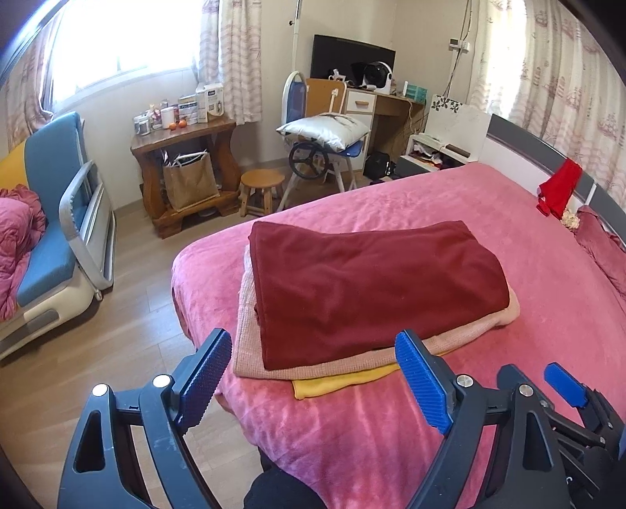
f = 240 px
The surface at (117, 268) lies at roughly 40.0 in from the camera.
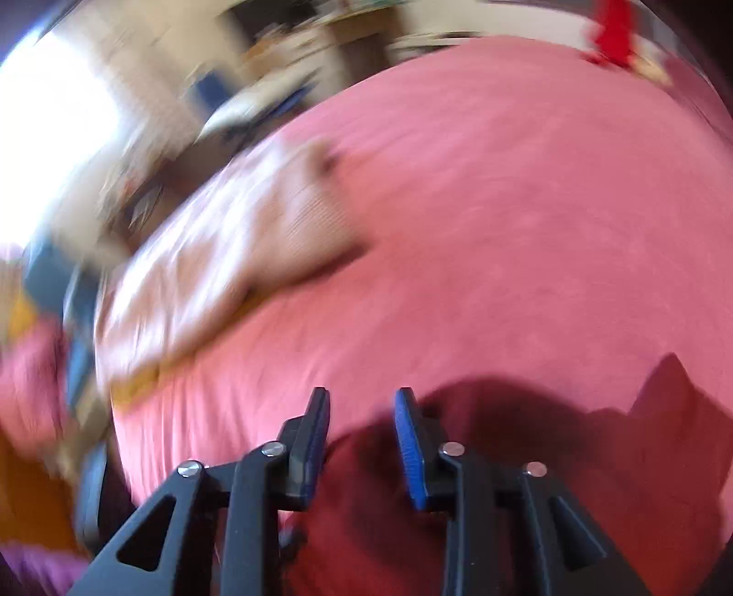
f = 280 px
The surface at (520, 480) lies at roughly 2.5 in from the camera.
